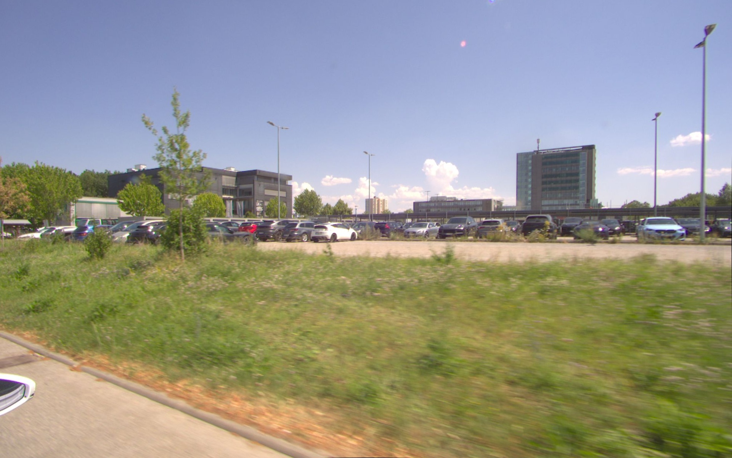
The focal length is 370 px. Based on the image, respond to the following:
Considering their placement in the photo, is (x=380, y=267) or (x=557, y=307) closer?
(x=557, y=307)

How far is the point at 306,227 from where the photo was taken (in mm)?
27501

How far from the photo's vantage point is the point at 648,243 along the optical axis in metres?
19.7

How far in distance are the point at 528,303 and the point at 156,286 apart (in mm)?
7391

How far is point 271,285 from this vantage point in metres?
7.47

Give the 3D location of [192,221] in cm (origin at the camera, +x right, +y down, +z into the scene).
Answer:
(-532, -43, 1145)

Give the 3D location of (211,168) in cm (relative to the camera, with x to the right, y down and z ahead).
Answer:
(-409, -170, 985)

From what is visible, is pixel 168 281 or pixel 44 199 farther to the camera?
pixel 44 199

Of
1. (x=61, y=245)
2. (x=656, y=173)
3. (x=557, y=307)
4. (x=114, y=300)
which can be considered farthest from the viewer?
(x=656, y=173)

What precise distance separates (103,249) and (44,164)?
46099 millimetres

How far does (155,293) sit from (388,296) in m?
4.94

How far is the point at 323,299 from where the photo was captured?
6871 mm

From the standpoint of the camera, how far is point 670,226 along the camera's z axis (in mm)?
20688

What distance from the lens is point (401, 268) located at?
29.8 ft

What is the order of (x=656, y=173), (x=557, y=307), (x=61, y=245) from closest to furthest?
1. (x=557, y=307)
2. (x=61, y=245)
3. (x=656, y=173)

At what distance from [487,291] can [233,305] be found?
4551mm

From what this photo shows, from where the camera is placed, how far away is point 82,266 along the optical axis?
39.0 feet

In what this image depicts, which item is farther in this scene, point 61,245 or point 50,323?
point 61,245

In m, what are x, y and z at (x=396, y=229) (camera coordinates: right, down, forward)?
(2.26, -0.49, 27.92)

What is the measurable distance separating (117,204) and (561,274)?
277ft

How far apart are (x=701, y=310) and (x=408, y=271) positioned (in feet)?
15.8

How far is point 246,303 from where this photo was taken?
6493 millimetres

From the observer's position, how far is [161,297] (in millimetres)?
7380
